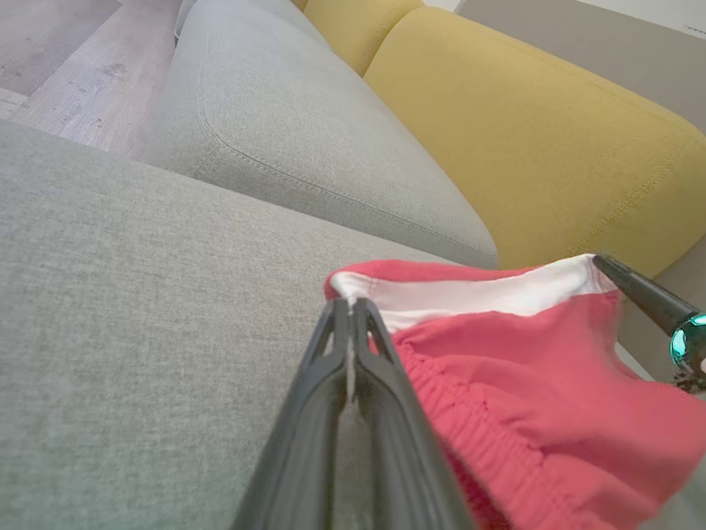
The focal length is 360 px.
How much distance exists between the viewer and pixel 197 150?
1.270 ft

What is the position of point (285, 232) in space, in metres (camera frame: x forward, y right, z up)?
(0.228, -0.042, 0.021)

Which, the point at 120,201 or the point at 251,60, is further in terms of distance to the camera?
the point at 251,60

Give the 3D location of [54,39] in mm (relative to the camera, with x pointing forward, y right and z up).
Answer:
(1039, -888, 674)

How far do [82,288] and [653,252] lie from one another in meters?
0.829

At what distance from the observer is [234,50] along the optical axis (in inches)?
23.57

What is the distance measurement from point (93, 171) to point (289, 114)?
0.339 meters

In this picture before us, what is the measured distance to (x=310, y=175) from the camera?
429 millimetres

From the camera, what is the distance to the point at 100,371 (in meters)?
0.102

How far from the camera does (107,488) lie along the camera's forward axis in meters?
0.083

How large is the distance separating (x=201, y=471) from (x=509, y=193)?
75.3 centimetres

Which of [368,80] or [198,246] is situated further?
[368,80]

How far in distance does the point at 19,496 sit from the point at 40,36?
144.4 cm

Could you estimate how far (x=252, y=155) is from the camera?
1.293ft

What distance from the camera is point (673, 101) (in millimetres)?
814

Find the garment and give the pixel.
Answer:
[524, 390]

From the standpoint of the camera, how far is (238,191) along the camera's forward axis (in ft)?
1.277

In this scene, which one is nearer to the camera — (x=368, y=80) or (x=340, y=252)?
(x=340, y=252)
